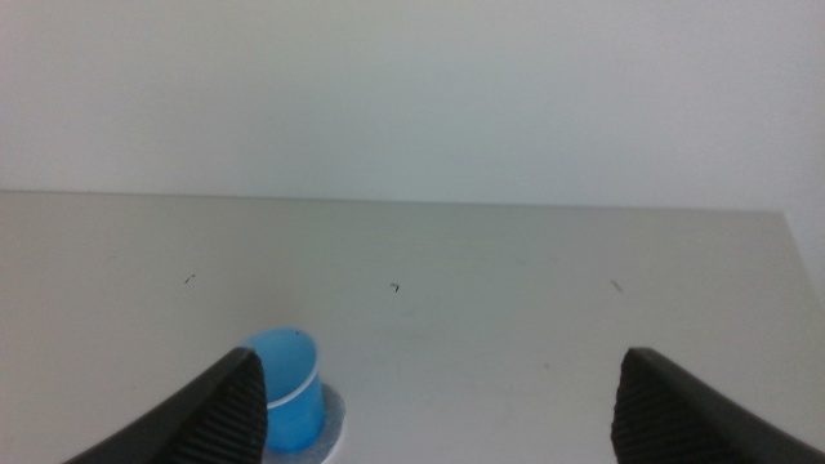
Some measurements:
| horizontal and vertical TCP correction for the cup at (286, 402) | 0.09 m left; 0.18 m down. |
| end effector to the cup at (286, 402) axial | 0.23 m. |
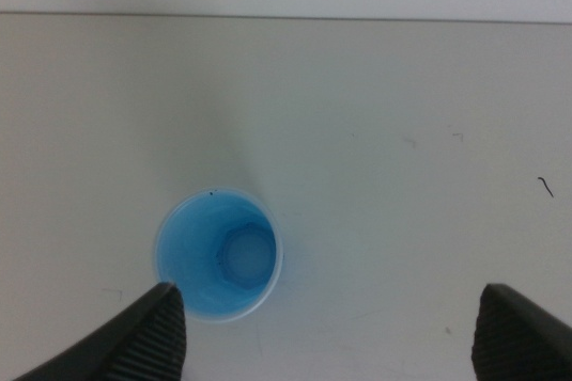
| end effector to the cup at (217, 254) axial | 0.20 m. |
